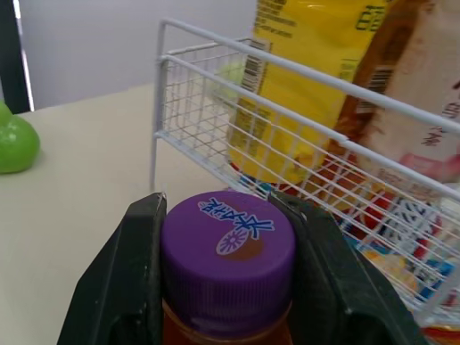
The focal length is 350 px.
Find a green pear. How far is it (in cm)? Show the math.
Position in the image: (5, 141)
Edges: (6, 106), (6, 172)
Size in pixels = 172 - 106 = 66 px
Physical size ≈ 7.7 cm
Depth = focal length × physical size / size in pixels = 350 × 7.7 / 66 = 40.8 cm
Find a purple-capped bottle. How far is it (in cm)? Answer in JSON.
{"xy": [227, 242], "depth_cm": 7.5}
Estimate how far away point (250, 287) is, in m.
0.067
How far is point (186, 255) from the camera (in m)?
0.072
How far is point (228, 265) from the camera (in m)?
0.069
